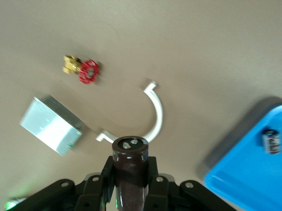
Distance, the tray seen at (246, 184) to the red valve seen at (88, 71)? Round it. Looks like 18 inches.
What's the depth of the dark brown capacitor seen at (130, 169) in this frame? Round it. Around 5 inches.
Depth-wise, which is further back, the tray seen at (246, 184) or point (235, 154)? The tray seen at (246, 184), by depth.
How far into the scene is the red valve seen at (88, 71), counting from the camera? Round it. Around 14 inches.
Estimate depth: point (18, 115). Round it. Roughly 18 inches from the viewpoint.
Estimate, in the real 3D scene, the distance from point (16, 35) to the dark brown capacitor seen at (130, 169). Round it. It's about 16 inches.
How far is point (148, 95) from me, looking through this camera? Round it. Around 14 inches.
what's the real distance point (211, 89) to point (73, 22)
Round it. Around 12 inches.
